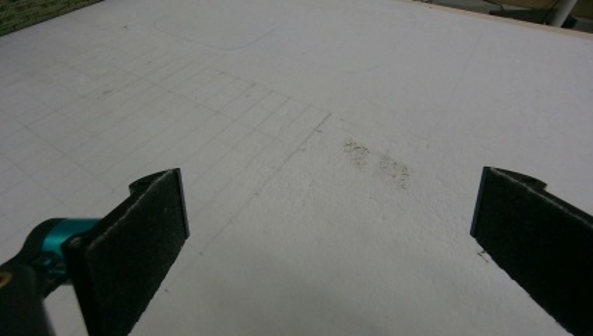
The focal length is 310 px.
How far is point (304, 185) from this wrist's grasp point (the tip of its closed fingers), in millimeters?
80

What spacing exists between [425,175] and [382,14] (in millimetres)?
263

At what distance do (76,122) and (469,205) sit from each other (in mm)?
290

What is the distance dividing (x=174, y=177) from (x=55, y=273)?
0.034 meters

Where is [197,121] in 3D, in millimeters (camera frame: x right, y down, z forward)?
(-77, -36, 238)

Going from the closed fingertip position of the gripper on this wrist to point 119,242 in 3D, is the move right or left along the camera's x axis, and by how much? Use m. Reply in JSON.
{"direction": "left", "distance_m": 0.044}

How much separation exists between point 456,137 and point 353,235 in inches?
4.56

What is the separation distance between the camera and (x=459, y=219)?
0.173 meters

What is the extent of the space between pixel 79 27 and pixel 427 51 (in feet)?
1.324

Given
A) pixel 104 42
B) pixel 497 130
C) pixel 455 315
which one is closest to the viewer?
pixel 455 315

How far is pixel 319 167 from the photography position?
0.665 feet

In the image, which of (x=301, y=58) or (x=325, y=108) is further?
(x=301, y=58)

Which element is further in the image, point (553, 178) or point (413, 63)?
point (413, 63)

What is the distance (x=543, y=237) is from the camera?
0.070m

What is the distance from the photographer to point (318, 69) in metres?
0.287

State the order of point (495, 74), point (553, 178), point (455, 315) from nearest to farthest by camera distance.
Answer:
point (455, 315) < point (553, 178) < point (495, 74)

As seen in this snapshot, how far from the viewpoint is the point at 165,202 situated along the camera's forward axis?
0.080 metres

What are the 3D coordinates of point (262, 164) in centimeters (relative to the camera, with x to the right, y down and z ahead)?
(-2.3, -0.2, 20.5)

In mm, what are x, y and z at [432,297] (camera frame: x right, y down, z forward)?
(65, 62, 144)

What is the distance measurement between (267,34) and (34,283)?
332mm

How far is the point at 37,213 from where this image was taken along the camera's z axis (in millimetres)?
181

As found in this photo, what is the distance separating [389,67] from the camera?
28.6 cm

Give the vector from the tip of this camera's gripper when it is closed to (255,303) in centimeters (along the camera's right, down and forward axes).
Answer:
(-2.8, 5.8, 3.2)

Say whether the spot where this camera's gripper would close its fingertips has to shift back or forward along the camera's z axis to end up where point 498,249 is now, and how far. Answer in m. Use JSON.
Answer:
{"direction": "back", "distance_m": 0.029}

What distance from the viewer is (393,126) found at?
0.752ft

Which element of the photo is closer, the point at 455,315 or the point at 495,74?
the point at 455,315

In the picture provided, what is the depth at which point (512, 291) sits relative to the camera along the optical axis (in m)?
0.145
